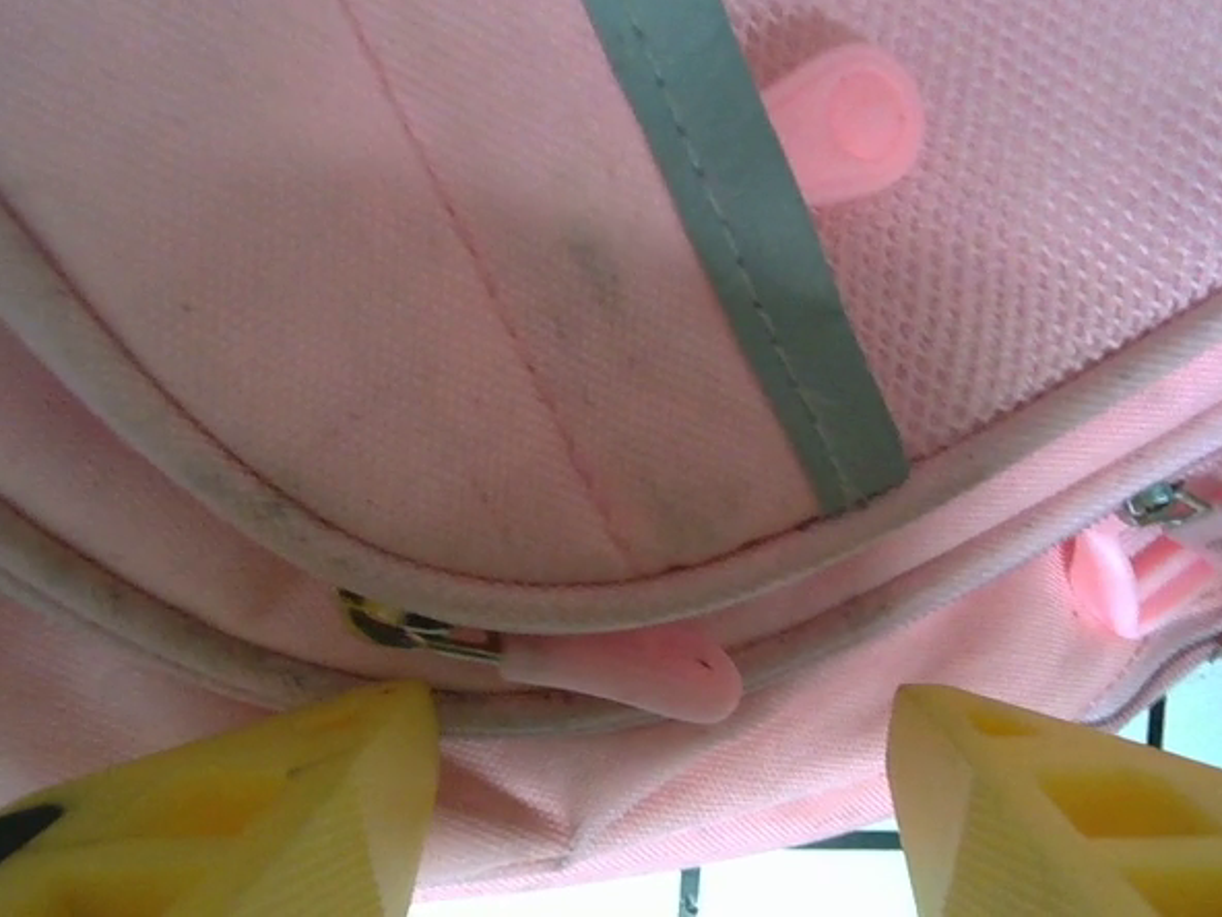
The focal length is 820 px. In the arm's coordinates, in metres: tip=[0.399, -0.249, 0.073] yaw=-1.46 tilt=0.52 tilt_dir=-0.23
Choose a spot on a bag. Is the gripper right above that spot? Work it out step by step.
Bag: pixel (438, 343)
Going straight down, the gripper lands at: (656, 716)
Offset right in the image: about -0.024 m
Offset up in the image: about 0.041 m
Image right, in the arm's axes = (cos(yaw), sin(yaw)) = (cos(-1.46), sin(-1.46)) = (0.111, -0.994)
Image up, in the arm's axes = (-sin(yaw), cos(yaw)) = (0.994, 0.111)
Move = offset right * image right + offset up * image up = -0.024 * (0.111, -0.994) + 0.041 * (0.994, 0.111) = (0.038, 0.028) m
Target = tip + move = (0.399, -0.249) + (0.038, 0.028) = (0.437, -0.221) m
Distance to move = sqrt(0.038^2 + 0.028^2) = 0.047 m
Lined up (within 0.02 m)? 0.047 >= 0.02, so no
